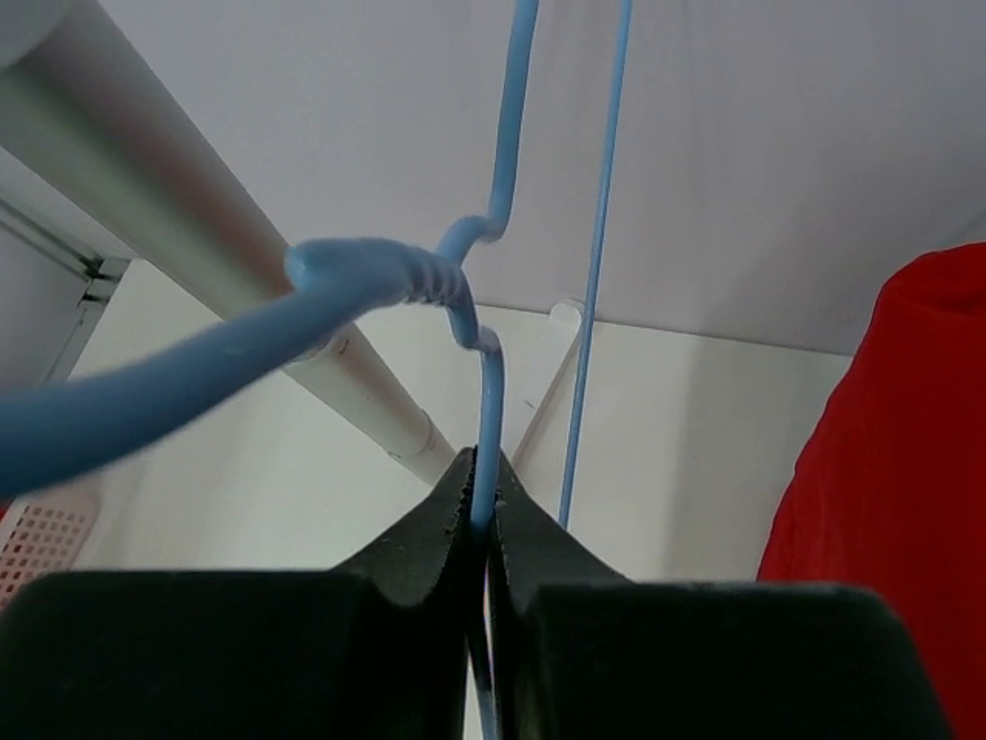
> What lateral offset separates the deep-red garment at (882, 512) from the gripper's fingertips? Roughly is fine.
Right: 14 centimetres.
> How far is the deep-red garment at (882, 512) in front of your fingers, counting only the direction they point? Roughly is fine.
About 2 centimetres.
